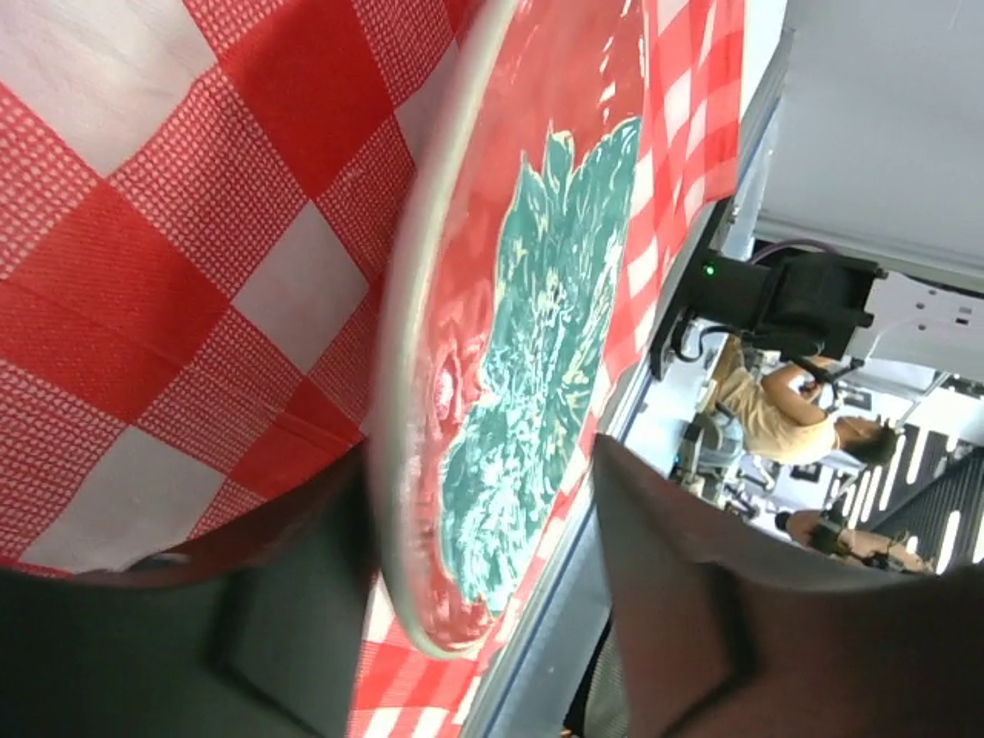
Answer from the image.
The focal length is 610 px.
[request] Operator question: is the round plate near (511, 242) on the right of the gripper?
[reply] yes
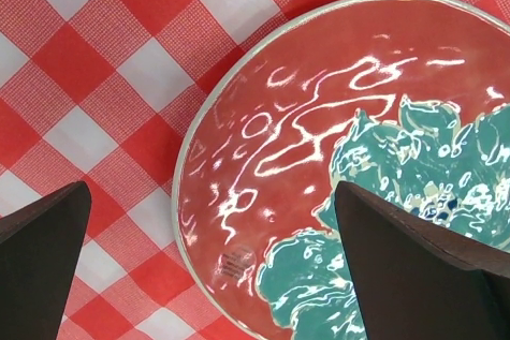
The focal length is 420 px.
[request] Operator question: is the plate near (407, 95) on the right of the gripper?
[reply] yes
